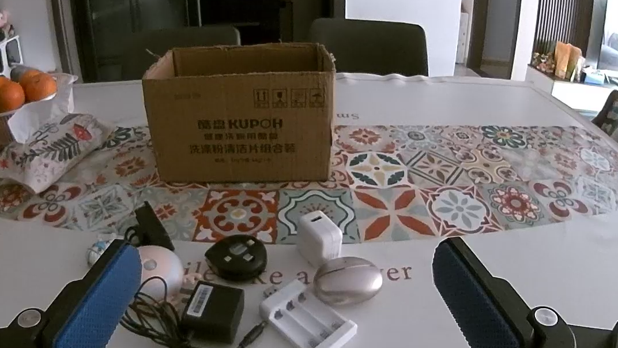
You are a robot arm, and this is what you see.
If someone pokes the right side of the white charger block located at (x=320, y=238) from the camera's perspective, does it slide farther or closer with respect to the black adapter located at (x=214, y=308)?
closer
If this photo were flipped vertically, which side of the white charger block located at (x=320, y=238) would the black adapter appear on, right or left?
left
